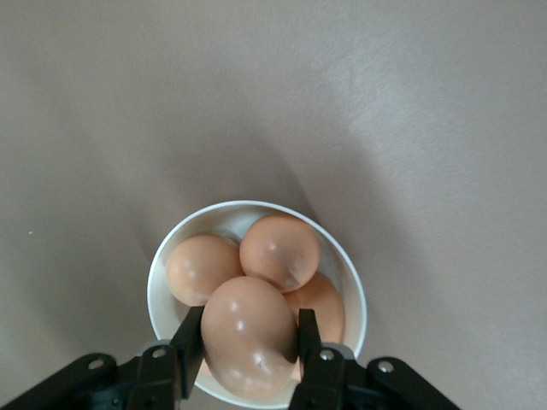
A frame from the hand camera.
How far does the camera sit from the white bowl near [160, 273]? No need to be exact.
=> I'd estimate 0.18 meters.
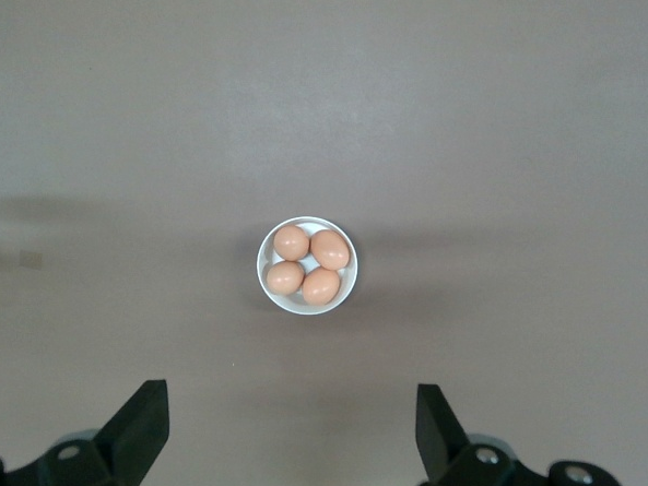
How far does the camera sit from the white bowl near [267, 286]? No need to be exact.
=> I'd estimate 0.51 meters.
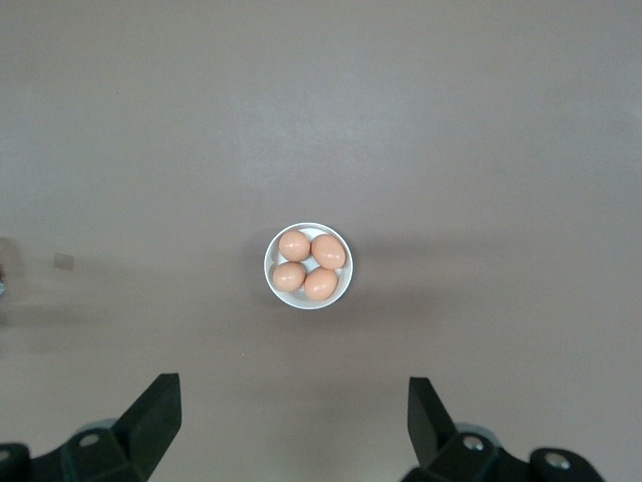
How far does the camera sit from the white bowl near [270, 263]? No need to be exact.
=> I'd estimate 0.54 meters.
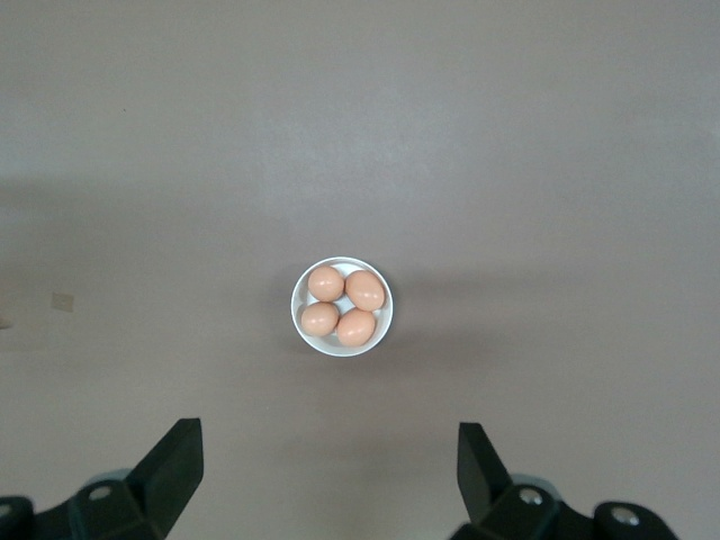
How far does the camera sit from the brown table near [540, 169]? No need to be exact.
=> I'd estimate 0.53 meters.
